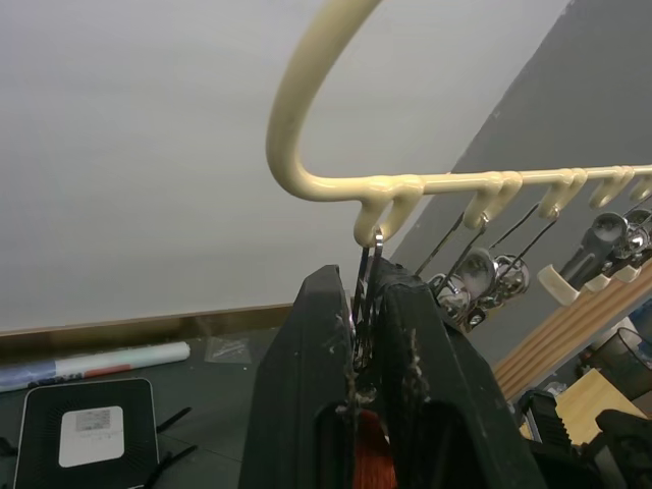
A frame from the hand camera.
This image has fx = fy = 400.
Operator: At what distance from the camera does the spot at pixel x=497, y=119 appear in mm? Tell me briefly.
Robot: Depth: 932 millimetres.
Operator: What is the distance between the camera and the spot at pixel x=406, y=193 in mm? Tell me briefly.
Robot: Approximately 88 millimetres.
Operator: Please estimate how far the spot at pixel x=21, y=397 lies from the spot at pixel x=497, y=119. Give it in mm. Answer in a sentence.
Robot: The distance is about 1155 millimetres.
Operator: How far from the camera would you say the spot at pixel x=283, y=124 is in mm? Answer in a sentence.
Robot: That's 67 millimetres.
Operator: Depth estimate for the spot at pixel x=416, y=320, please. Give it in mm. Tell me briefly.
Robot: 70 millimetres or so.
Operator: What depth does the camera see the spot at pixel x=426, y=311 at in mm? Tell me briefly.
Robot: About 72 millimetres.
